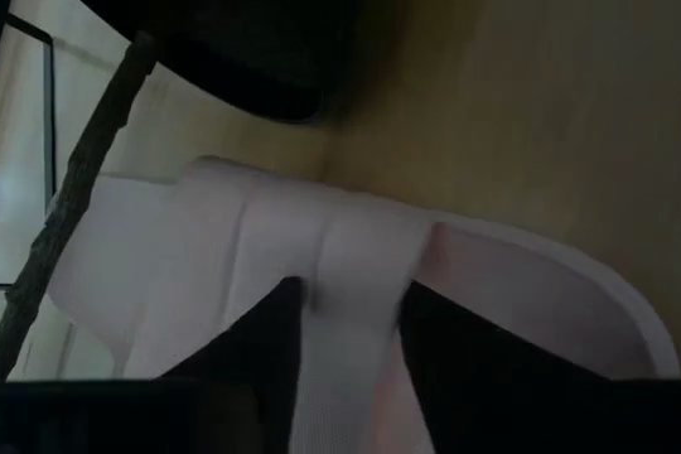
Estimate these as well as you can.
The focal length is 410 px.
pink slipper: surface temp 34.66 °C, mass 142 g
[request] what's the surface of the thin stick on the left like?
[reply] It looks rough and knobbly, like bark.
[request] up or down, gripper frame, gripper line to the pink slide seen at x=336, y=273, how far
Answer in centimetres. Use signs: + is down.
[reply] -0.5
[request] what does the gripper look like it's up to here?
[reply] It seems to be grasping a pale pink slipper by its strap, perhaps to pick it up or move it.
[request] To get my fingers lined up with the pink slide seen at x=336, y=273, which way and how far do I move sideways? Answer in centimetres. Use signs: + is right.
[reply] -0.4
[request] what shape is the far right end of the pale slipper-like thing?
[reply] rounded
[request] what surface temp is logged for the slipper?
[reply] 34.66 °C
